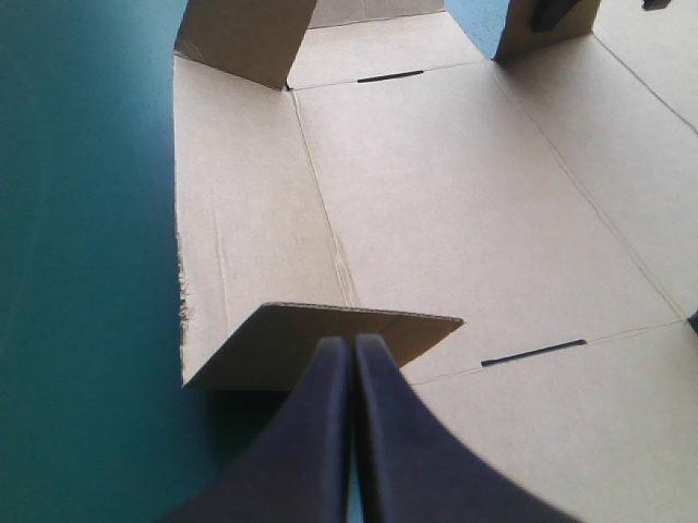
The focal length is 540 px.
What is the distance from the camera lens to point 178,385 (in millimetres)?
289

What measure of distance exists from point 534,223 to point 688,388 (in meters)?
0.126

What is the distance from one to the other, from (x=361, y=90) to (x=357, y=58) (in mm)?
52

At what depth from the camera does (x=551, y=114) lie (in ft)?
1.415

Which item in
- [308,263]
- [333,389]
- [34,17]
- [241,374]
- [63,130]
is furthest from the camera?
[34,17]

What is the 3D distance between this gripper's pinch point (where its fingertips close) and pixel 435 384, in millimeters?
177

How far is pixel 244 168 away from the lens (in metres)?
0.385

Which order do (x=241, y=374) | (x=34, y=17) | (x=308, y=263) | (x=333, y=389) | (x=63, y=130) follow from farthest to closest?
1. (x=34, y=17)
2. (x=63, y=130)
3. (x=308, y=263)
4. (x=241, y=374)
5. (x=333, y=389)

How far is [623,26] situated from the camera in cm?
51.4

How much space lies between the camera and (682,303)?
12.36 inches

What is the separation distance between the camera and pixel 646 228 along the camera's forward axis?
0.352m

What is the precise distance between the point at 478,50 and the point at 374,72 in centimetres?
10.0

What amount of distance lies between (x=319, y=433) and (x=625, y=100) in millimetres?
450

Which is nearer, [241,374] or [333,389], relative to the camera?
[333,389]

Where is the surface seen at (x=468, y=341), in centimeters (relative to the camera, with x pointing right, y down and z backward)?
(6.9, 6.0, -30.1)

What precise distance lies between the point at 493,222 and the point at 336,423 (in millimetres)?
295

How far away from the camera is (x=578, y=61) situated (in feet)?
1.571

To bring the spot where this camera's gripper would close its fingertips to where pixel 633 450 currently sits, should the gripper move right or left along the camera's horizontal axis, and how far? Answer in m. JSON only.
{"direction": "right", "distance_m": 0.136}

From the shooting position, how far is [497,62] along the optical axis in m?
0.483

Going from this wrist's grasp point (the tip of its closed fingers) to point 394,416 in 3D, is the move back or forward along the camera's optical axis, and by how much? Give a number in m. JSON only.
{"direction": "back", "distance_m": 0.037}

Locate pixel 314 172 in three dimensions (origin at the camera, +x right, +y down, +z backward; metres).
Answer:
(-0.022, -0.046, -0.395)

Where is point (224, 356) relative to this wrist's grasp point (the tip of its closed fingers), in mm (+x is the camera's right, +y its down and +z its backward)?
(-51, 19, -101)

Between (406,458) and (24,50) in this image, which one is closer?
(406,458)

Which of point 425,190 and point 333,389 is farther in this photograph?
point 425,190

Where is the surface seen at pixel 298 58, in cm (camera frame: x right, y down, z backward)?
(-4.3, -16.3, -49.7)

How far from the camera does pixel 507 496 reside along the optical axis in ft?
0.203

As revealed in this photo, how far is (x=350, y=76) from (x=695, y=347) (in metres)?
0.327
